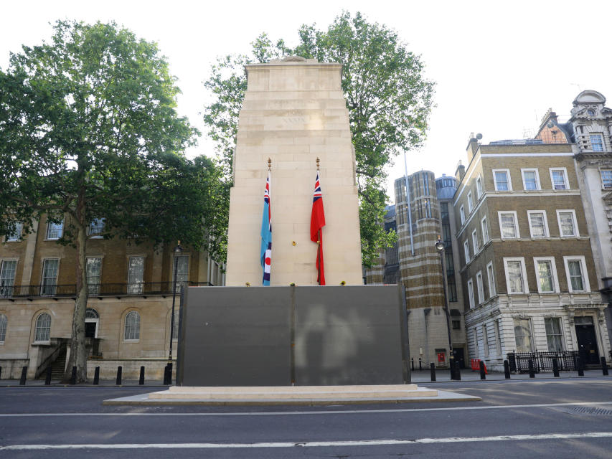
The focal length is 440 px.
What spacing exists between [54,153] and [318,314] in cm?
1950

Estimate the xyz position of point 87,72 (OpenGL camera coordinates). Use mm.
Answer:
(-11534, 8264, -23313)

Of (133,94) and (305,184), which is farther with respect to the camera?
(133,94)

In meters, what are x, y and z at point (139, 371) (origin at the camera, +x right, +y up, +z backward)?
(-8.94, -7.65, -23.76)

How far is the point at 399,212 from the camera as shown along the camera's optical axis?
51.9m

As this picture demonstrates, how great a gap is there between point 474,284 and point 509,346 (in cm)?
973

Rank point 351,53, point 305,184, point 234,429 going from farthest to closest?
1. point 351,53
2. point 305,184
3. point 234,429

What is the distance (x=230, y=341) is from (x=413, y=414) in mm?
4243

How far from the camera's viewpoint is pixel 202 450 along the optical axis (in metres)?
4.81

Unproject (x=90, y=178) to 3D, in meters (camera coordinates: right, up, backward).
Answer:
(-11.39, 2.72, -23.41)

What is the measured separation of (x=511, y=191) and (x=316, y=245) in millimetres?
25364

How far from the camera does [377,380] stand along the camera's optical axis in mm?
9428

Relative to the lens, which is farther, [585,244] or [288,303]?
[585,244]

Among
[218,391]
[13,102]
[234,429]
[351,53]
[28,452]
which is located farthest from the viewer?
[351,53]

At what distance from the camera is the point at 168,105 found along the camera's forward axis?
24.3 m

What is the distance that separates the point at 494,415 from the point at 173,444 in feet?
15.4

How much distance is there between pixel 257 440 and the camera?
524 centimetres

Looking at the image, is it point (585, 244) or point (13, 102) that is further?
point (585, 244)

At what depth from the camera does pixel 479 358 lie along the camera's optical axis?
3625 centimetres

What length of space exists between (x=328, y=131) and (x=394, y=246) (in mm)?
42973

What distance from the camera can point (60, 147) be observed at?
69.9 feet

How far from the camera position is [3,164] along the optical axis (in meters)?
21.8

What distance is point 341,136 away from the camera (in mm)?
13075
